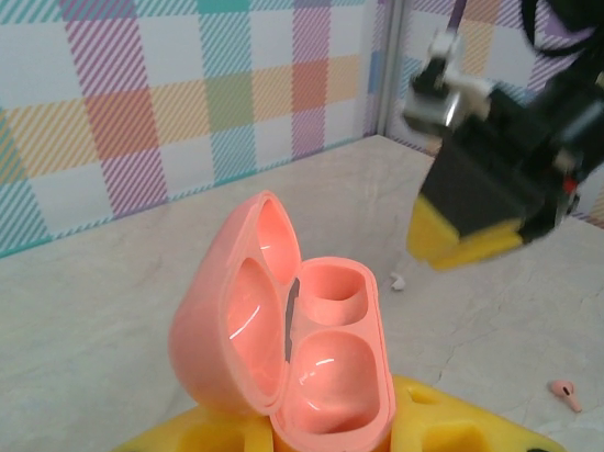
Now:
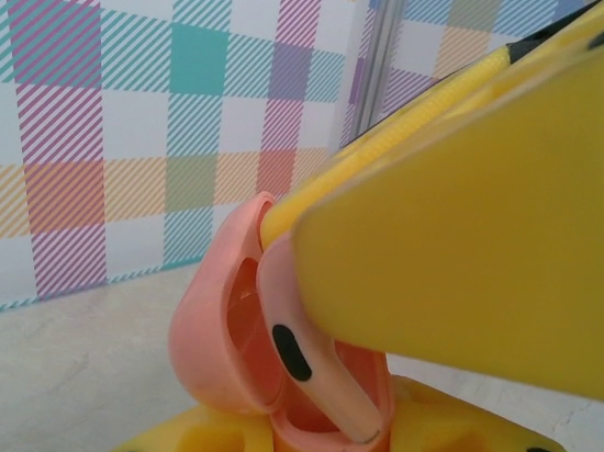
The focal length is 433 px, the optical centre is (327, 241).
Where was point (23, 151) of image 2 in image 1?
[81, 85]
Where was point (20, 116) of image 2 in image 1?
[72, 52]
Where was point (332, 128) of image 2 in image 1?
[362, 33]
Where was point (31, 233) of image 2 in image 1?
[99, 159]
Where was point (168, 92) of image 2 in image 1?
[197, 13]
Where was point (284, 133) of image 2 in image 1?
[314, 43]
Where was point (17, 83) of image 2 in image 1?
[64, 21]
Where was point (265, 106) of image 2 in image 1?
[292, 17]
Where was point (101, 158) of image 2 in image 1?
[147, 85]
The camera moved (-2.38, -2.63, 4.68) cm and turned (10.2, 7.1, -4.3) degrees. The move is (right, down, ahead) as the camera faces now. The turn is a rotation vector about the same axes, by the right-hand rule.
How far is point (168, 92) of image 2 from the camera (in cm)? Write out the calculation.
In image 1: (197, 13)
Lens distortion: small
Without the rotation = (197, 13) rotated by (-10.2, -7.1, 4.3) degrees = (163, 86)
Disparity in y = 86 - 92 = -6 px, too small to triangulate
Estimated depth ~ 57.7 cm
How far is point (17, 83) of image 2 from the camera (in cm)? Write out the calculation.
In image 1: (64, 21)
Lens distortion: small
Without the rotation = (64, 21) rotated by (-10.2, -7.1, 4.3) degrees = (24, 77)
Disparity in x = 24 - 17 = 7 px, too small to triangulate
Estimated depth ~ 44.9 cm
